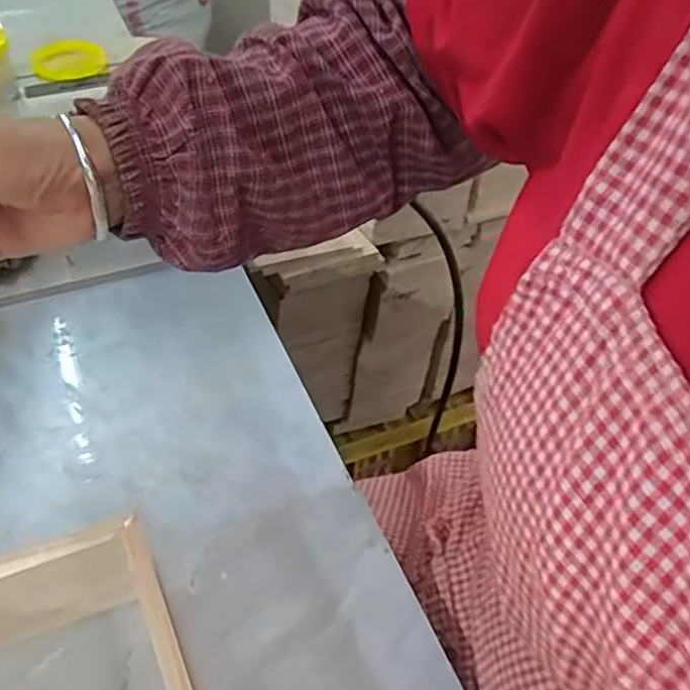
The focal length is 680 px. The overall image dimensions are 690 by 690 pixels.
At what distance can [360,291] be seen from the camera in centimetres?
72.0

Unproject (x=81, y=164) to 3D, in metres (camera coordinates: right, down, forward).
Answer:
(-0.116, -0.079, 0.283)

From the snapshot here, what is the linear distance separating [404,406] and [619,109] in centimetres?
69.0

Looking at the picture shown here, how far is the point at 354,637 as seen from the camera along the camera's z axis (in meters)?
0.311

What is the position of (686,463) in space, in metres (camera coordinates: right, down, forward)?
(0.070, 0.025, 0.157)

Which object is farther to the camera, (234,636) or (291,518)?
(291,518)

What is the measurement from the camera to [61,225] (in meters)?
0.297

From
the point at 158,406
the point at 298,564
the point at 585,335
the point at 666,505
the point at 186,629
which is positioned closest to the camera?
the point at 666,505

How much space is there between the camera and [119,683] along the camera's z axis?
0.282m

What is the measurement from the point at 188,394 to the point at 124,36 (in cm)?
92.7

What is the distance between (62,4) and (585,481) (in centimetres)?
110.6

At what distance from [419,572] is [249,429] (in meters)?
0.120

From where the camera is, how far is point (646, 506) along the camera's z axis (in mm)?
162

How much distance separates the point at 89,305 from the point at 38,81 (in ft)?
1.221

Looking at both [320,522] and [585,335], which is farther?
[320,522]

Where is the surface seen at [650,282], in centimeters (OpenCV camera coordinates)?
(7.0, -1.5, 17.3)

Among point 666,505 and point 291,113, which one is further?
point 291,113

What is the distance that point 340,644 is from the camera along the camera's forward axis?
12.11 inches

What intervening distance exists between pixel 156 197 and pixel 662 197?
8.34 inches

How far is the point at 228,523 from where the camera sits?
34.8 centimetres

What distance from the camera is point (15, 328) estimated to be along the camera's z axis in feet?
1.404

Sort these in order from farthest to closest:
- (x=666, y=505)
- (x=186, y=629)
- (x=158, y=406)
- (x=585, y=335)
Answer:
(x=158, y=406) → (x=186, y=629) → (x=585, y=335) → (x=666, y=505)

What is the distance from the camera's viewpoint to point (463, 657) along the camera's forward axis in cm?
32.5
